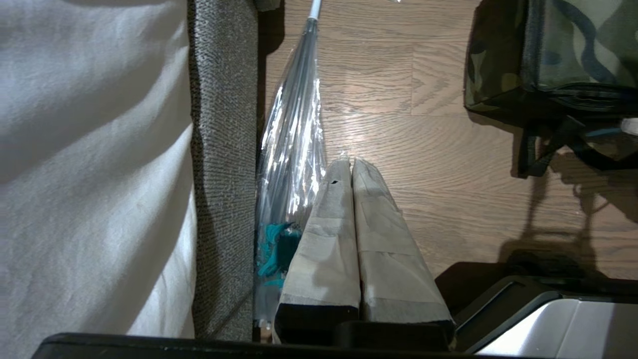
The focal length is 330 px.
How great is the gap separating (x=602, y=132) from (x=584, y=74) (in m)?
0.179

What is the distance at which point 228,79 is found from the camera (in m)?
0.337

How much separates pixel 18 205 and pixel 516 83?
0.506 meters

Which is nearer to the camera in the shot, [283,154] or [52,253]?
[52,253]

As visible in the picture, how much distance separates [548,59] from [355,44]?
0.307 metres

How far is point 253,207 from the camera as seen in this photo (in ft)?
1.526

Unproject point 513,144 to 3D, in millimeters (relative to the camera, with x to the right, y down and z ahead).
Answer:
(349, -74, 576)

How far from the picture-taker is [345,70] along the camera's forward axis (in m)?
0.592

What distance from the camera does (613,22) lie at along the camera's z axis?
390mm

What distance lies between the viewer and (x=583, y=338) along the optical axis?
1.074ft

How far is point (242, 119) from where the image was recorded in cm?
40.0

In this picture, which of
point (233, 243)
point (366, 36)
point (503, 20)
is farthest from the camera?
point (366, 36)

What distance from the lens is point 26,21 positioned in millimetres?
119

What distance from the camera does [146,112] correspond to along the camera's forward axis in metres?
0.197

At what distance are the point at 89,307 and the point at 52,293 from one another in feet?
0.067

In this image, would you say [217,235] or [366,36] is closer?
[217,235]

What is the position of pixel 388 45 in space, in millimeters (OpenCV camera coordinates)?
(127, -255, 586)

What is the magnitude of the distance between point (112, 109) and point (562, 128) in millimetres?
538

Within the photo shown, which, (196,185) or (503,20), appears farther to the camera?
(503,20)

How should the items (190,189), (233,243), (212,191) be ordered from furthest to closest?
(233,243) → (212,191) → (190,189)

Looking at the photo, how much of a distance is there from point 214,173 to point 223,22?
148mm

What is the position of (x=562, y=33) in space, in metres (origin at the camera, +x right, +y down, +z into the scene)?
(0.300, -0.187, 0.393)

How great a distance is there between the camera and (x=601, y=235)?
1.902 ft
